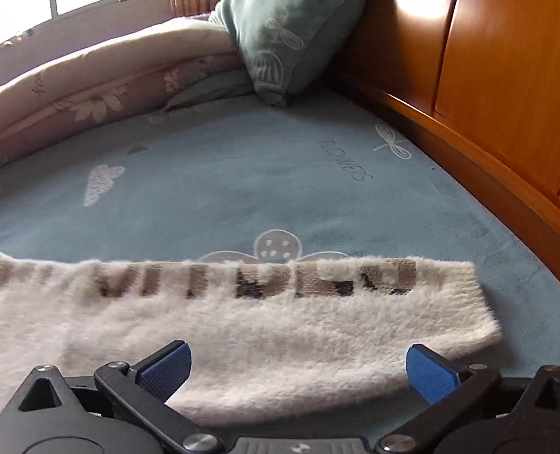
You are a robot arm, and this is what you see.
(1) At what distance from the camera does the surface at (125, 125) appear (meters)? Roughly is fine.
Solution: 0.72
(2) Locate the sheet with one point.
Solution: (267, 175)
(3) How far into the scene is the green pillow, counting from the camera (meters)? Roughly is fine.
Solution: 0.59
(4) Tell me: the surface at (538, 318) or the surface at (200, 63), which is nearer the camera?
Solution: surface at (538, 318)
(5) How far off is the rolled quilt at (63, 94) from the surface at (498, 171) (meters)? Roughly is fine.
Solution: 0.92
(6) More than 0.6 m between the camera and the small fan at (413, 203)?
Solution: not in this picture
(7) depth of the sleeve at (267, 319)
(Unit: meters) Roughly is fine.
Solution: 0.27
